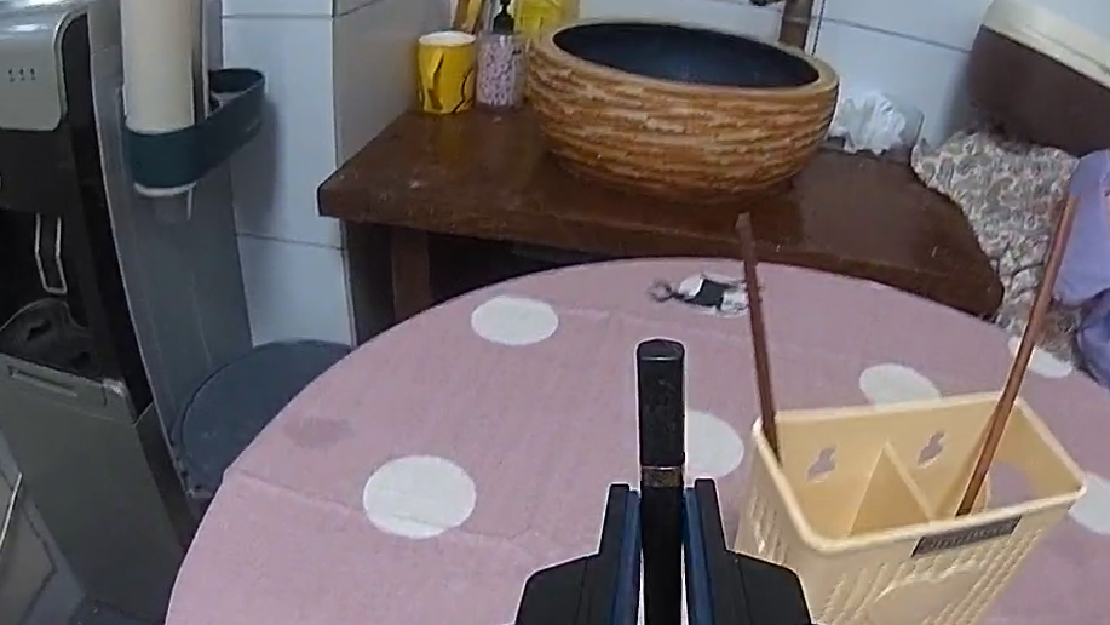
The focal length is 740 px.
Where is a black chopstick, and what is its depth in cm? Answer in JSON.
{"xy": [662, 424], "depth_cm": 11.9}
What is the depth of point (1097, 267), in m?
0.718
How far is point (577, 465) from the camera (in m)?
0.471
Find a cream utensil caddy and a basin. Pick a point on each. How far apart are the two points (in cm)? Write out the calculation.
Cream utensil caddy: pixel (904, 533), depth ≈ 25.1 cm
Basin: pixel (686, 109), depth ≈ 73.0 cm
Offset across the image ≈ 29.3 cm
Depth offset = 73.0 - 25.1 = 47.9 cm
Total distance = √(offset across the image² + depth offset²) = √(29.3² + 47.9²) = 56.2 cm
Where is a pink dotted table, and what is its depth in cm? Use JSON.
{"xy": [420, 400], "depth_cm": 50.1}
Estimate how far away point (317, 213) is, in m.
0.856
